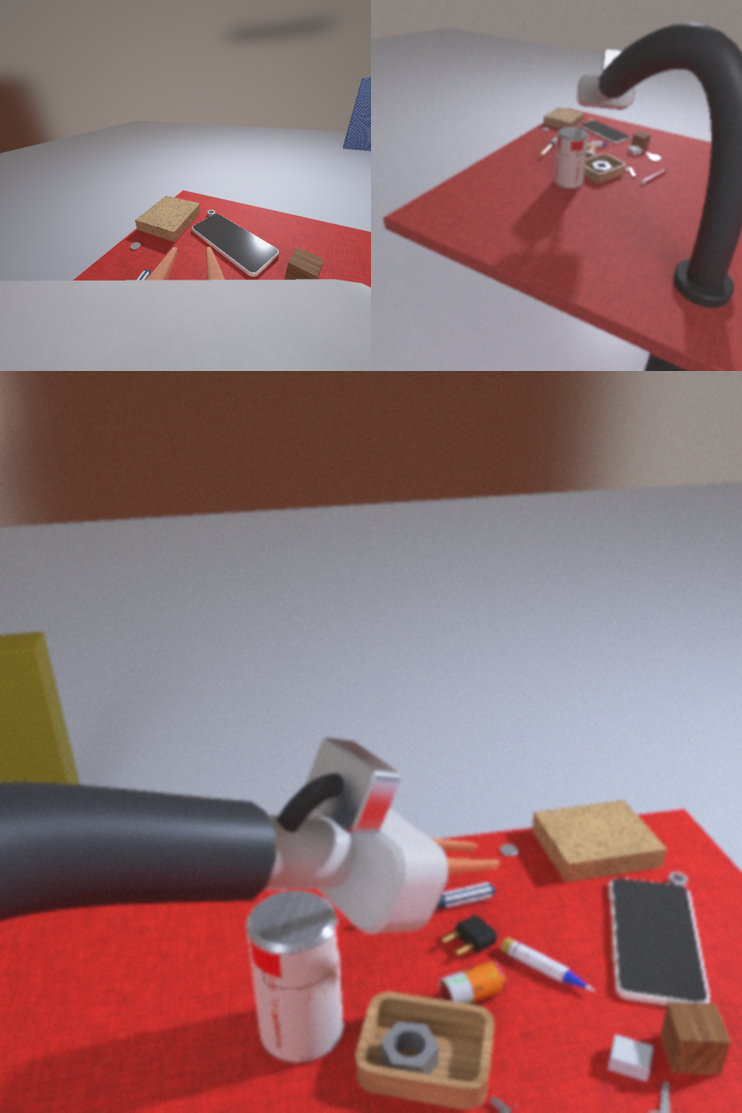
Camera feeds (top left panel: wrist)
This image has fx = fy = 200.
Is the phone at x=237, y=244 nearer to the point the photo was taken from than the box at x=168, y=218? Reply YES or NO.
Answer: YES
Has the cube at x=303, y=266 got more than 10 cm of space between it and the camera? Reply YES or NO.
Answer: YES
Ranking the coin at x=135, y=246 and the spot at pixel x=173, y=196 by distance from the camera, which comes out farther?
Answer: The spot at pixel x=173, y=196
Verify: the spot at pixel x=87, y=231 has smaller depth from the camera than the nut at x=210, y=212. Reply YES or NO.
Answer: NO
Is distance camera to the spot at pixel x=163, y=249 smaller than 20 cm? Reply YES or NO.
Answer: NO
